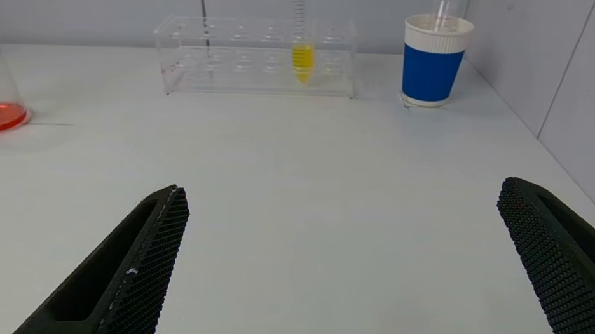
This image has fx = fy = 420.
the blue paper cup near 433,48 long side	3 inches
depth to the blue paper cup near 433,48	18 inches
